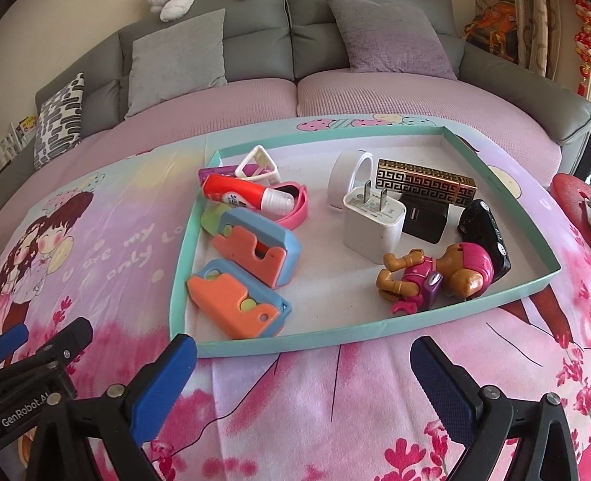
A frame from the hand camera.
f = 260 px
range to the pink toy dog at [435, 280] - 13.4 cm.
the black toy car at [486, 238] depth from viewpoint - 15.0 cm.
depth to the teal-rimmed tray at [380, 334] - 13.7 cm.
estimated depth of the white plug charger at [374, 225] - 16.0 cm.
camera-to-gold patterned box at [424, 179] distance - 16.9 cm.
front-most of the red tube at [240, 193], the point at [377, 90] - The red tube at [240, 193].
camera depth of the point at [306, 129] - 36.0 cm.
